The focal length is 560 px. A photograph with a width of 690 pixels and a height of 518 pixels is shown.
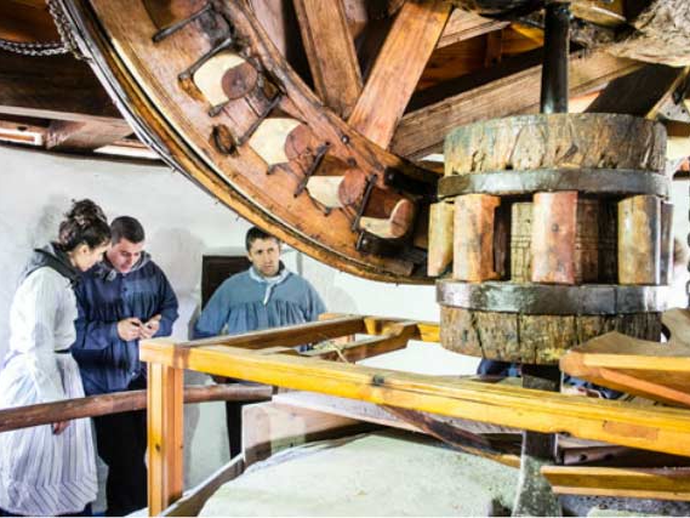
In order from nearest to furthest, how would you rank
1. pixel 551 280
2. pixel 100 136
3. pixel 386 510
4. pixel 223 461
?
1. pixel 551 280
2. pixel 386 510
3. pixel 100 136
4. pixel 223 461

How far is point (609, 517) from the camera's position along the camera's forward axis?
1.18 metres

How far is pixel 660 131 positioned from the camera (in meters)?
1.17

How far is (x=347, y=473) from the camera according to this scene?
1574 millimetres

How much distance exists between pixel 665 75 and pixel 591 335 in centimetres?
99

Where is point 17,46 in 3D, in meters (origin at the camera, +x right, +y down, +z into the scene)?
(-0.95, -0.62, 1.63)

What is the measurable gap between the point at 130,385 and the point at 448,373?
7.86 ft

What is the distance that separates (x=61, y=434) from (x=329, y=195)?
229 centimetres

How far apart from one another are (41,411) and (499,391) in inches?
69.7

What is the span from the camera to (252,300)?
344 centimetres

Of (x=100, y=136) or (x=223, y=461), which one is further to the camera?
(x=223, y=461)

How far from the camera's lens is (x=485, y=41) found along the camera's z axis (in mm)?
2879

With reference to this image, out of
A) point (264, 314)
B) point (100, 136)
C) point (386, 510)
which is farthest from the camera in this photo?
point (264, 314)

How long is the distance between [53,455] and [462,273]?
2.59 m

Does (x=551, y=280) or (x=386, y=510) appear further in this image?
(x=386, y=510)

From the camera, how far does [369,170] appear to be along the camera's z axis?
58.5 inches

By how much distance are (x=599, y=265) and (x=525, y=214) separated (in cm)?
18

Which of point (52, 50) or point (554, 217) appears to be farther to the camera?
point (52, 50)

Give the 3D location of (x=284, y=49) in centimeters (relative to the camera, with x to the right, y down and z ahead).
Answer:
(-16, -56, 150)

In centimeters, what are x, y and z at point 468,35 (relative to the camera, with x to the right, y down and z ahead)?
(42, -77, 194)

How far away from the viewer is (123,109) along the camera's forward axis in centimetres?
126

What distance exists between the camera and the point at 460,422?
183 cm

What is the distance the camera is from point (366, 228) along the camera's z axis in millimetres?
1548
